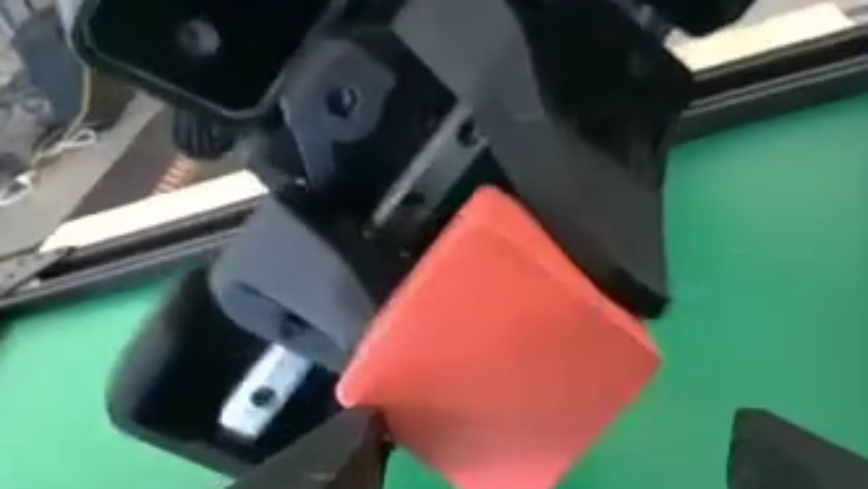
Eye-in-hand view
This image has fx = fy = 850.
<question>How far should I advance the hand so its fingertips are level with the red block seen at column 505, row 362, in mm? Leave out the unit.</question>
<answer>7</answer>
